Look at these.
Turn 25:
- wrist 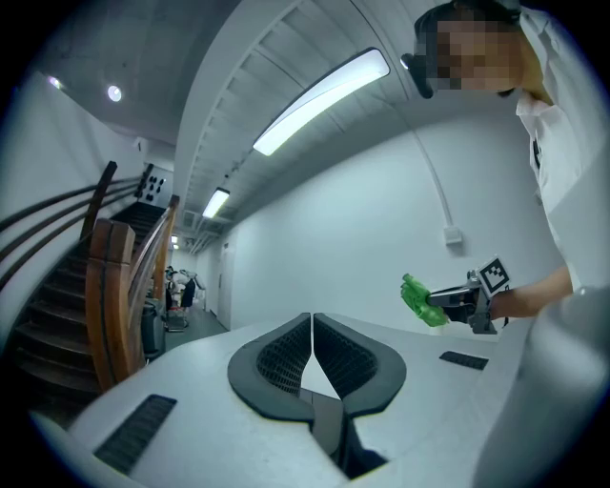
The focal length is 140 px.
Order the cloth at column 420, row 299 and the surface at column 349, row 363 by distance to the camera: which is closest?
the surface at column 349, row 363

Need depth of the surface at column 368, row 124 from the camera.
103.9 centimetres

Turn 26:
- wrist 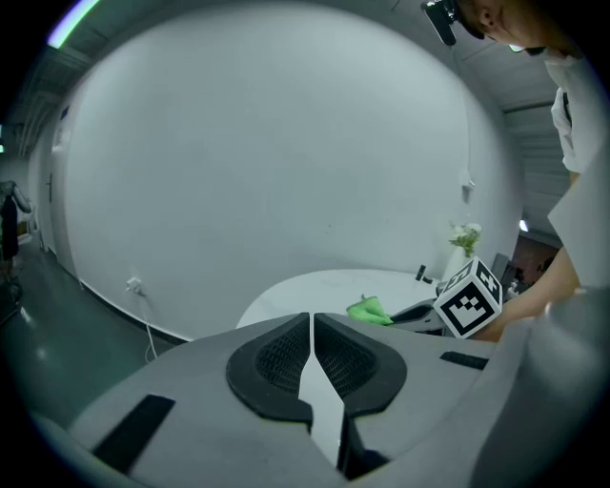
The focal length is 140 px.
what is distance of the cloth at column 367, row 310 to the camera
26.6 centimetres

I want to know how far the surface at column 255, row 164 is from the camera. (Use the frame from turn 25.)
170.1 centimetres

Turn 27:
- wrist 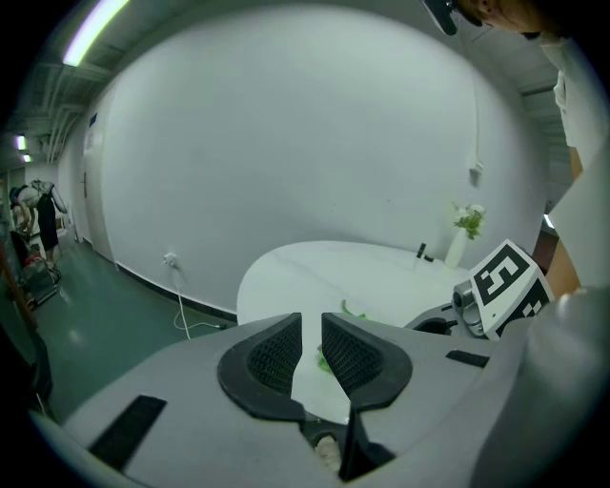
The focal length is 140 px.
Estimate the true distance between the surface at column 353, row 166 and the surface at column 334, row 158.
9.0 centimetres

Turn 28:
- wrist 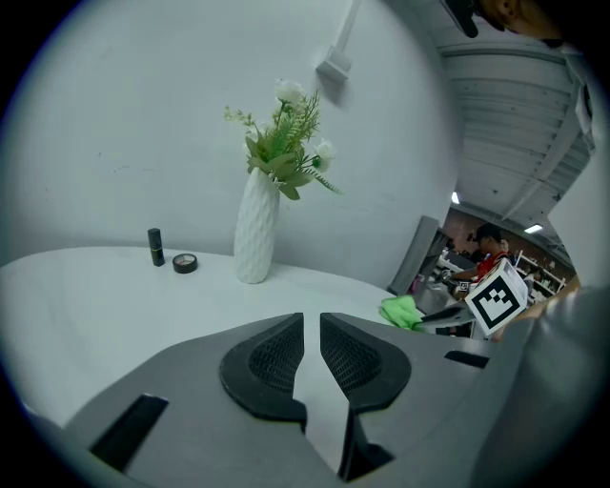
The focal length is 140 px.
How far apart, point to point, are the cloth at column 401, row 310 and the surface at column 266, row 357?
28.5 centimetres

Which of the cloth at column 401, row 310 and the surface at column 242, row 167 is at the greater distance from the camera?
the surface at column 242, row 167

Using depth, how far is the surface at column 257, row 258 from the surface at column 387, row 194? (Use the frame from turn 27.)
70.3 centimetres

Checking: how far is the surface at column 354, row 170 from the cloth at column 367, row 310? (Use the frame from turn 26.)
46.3 centimetres

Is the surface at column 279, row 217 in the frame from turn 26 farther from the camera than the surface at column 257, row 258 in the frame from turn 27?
no

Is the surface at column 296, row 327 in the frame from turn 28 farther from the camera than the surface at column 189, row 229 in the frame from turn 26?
no

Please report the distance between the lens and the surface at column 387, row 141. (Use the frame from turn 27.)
50.1 centimetres

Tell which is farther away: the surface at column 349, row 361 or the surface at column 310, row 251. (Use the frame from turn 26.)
the surface at column 310, row 251

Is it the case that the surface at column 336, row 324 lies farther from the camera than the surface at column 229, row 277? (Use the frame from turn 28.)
no

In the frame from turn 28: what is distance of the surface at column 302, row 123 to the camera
16.1 centimetres

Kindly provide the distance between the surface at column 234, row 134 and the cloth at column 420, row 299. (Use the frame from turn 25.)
193.4 centimetres

